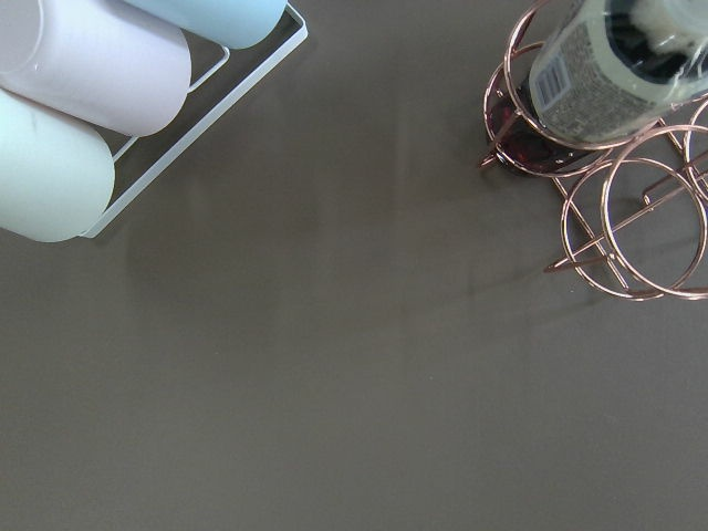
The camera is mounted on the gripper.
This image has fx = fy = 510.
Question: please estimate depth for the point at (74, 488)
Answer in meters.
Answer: The point at (74, 488) sits about 0.373 m away.

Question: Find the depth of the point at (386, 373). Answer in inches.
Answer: Estimated at 14.6 in.

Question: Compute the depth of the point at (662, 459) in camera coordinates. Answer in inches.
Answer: Looks like 14.1 in.

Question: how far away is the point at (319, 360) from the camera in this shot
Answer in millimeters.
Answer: About 373 mm from the camera.

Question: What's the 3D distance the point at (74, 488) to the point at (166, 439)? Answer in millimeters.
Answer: Approximately 76 mm.

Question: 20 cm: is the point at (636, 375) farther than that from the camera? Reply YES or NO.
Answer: YES

